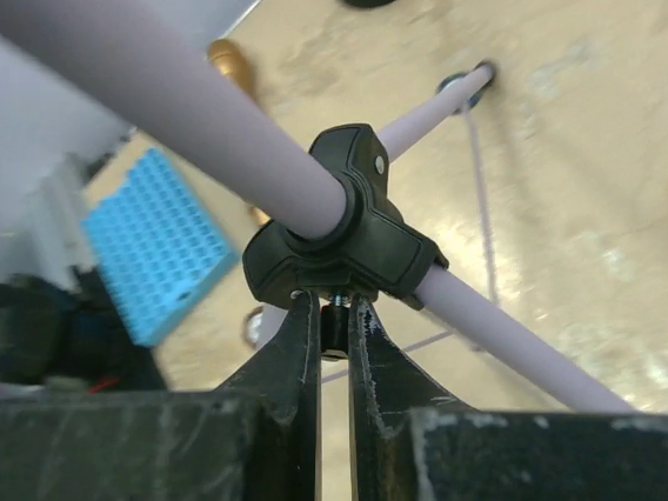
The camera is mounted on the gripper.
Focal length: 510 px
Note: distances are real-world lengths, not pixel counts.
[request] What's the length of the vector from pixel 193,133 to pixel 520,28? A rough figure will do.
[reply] ~41cm
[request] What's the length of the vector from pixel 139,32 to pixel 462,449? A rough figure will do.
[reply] ~8cm
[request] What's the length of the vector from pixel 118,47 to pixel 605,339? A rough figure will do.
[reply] ~33cm
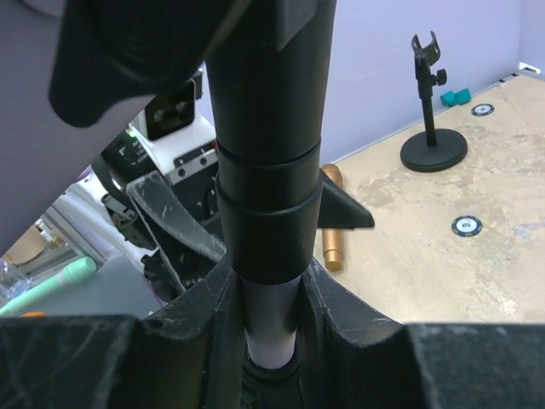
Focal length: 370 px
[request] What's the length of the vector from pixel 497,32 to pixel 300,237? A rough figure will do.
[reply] ~89cm
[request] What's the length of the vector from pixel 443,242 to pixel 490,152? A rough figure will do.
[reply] ~22cm
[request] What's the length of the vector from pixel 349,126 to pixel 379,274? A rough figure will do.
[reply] ~39cm
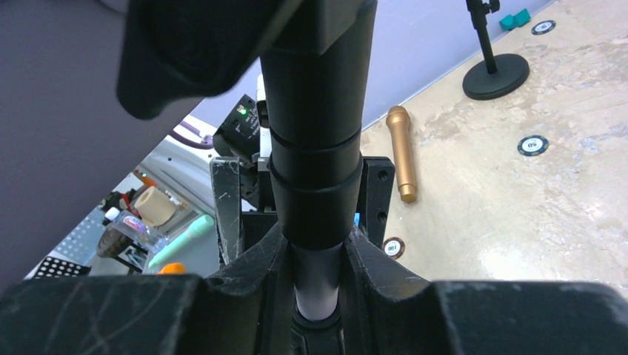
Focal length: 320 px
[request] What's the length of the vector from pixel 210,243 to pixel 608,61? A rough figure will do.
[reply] ~87cm
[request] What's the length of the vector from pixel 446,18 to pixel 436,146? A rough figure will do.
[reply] ~31cm
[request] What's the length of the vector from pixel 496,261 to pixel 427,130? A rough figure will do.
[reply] ~30cm
